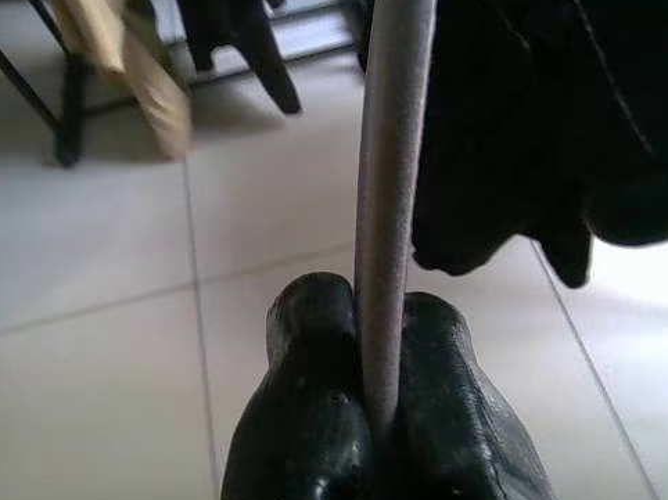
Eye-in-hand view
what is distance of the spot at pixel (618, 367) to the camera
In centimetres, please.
84.3

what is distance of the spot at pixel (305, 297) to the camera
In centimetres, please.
8.4

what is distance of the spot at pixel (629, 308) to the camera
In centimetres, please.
88.1

